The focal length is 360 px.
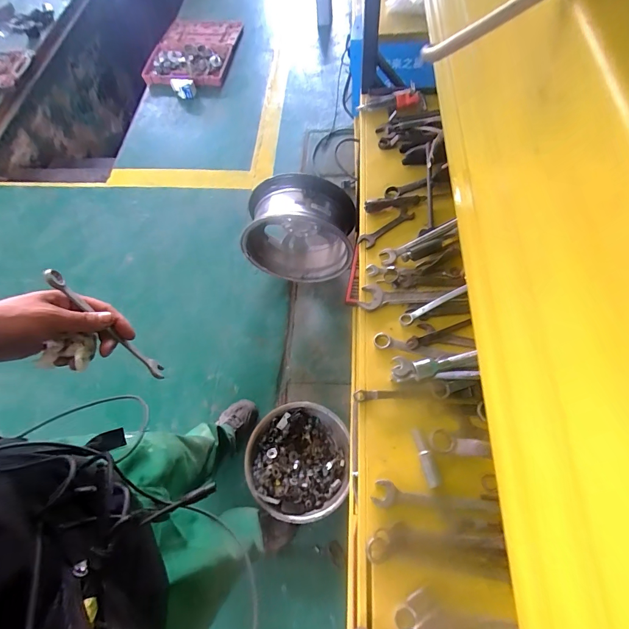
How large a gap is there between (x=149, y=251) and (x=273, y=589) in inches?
54.91

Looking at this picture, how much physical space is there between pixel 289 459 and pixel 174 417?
1.445ft

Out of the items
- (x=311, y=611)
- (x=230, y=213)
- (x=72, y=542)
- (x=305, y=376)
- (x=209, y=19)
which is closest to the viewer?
(x=72, y=542)

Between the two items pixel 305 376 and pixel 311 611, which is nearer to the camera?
pixel 311 611

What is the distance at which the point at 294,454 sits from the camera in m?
1.214

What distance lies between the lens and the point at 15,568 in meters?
0.241

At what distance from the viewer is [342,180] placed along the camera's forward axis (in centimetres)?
167.1

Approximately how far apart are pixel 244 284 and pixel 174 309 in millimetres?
305

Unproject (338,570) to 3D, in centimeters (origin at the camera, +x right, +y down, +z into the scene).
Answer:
(7.2, 76.9, 107.3)

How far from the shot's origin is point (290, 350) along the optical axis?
139.3 cm

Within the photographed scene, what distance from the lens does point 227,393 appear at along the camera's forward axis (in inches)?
53.42

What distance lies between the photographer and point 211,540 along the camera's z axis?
62.2 centimetres

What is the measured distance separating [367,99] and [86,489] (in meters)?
0.907

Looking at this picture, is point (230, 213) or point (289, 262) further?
point (230, 213)

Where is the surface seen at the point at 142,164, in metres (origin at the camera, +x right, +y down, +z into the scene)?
(-1.027, -0.893, 2.128)

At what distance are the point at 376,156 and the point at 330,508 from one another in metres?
0.996

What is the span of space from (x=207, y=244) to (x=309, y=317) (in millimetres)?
607

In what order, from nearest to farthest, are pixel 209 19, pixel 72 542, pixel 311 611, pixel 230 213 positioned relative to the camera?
1. pixel 72 542
2. pixel 311 611
3. pixel 230 213
4. pixel 209 19

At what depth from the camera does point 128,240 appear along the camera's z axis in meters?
1.677

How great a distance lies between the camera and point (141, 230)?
168.6 centimetres

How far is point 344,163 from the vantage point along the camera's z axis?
1.611m

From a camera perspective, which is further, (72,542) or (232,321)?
(232,321)

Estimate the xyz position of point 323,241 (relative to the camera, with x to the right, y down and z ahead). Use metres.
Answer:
(0.039, -0.301, 1.475)
